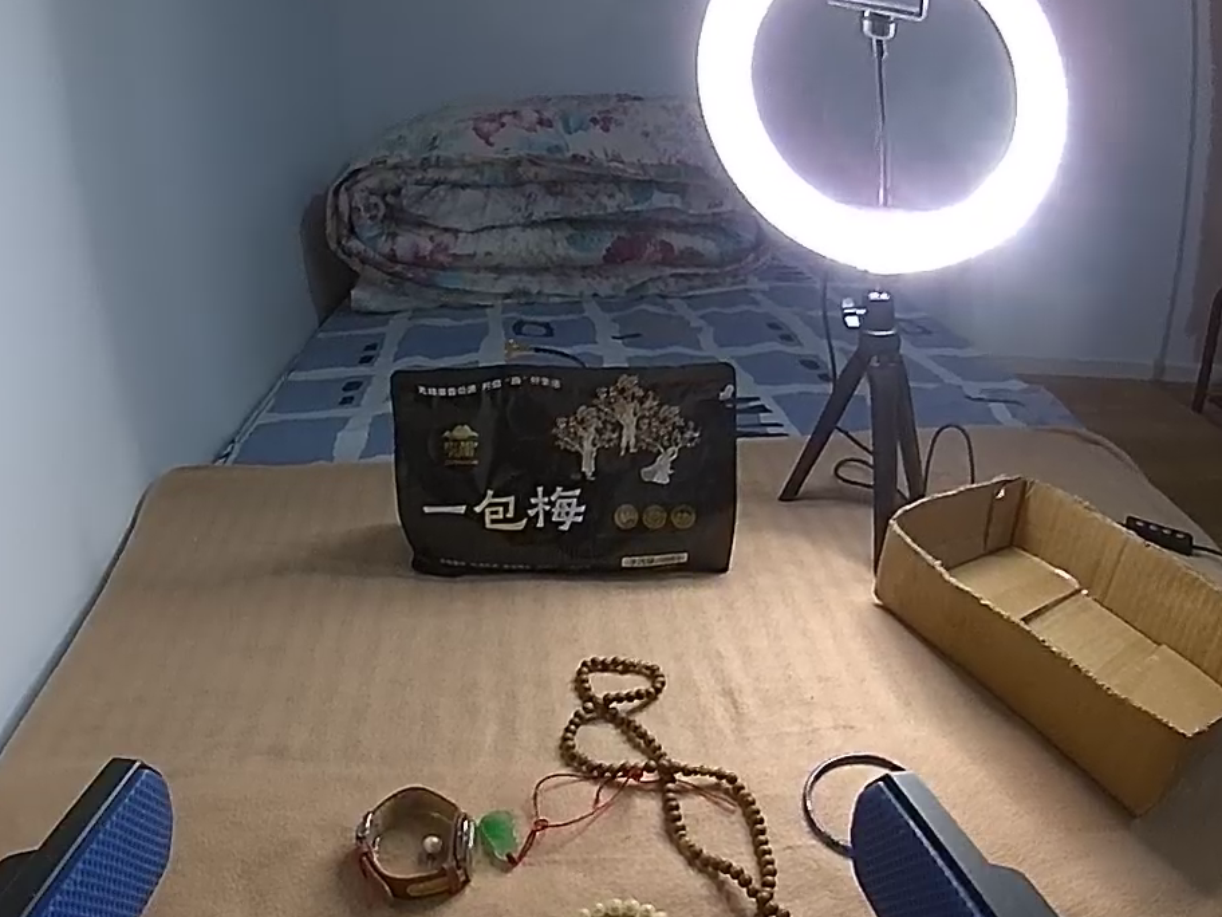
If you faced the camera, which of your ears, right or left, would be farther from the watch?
left

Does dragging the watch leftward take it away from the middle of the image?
yes

